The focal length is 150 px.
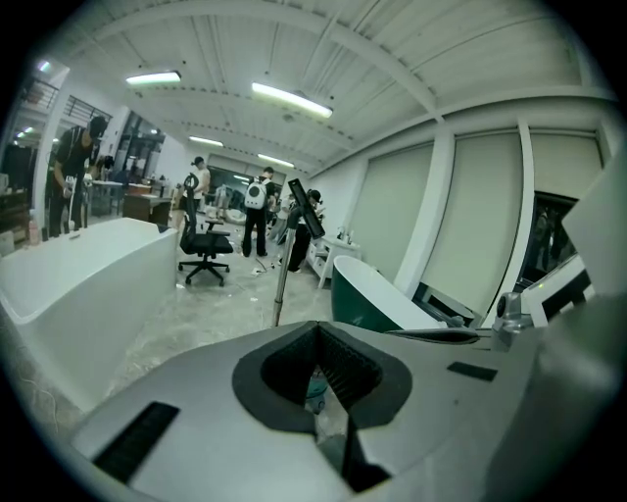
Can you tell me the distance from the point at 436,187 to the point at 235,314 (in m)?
2.441

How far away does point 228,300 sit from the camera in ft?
4.403

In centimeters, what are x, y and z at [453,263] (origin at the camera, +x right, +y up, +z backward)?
(140.5, -15.5, -118.6)

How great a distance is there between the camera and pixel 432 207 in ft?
4.382

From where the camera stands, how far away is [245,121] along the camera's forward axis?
274.7 centimetres

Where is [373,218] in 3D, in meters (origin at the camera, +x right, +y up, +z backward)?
(1.000, 0.516, -2.418)

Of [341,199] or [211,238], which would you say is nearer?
[211,238]

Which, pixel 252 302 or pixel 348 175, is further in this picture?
pixel 348 175

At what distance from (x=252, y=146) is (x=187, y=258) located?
13.258 feet

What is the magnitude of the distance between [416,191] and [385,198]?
1.893 ft

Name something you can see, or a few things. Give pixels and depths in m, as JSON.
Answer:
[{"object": "wand", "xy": [280, 290], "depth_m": 0.627}]

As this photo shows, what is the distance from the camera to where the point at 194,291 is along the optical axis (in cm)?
123.7

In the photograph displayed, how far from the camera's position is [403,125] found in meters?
1.638

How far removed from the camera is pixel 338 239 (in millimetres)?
2673

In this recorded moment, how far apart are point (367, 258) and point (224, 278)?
6.956 ft

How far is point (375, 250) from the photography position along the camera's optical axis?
2.241 m

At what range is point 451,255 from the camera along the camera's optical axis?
3.997 ft

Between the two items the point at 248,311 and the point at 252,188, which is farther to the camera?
the point at 252,188
